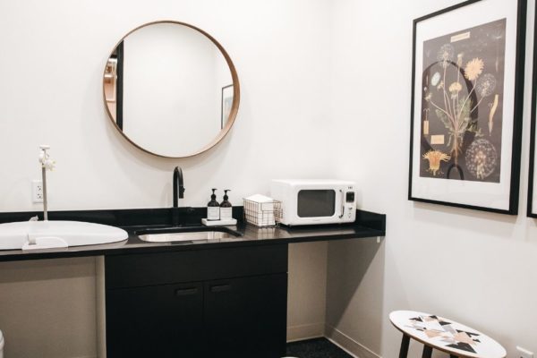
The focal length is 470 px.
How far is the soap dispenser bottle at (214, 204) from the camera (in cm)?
255.7
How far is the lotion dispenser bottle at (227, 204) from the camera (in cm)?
259.0
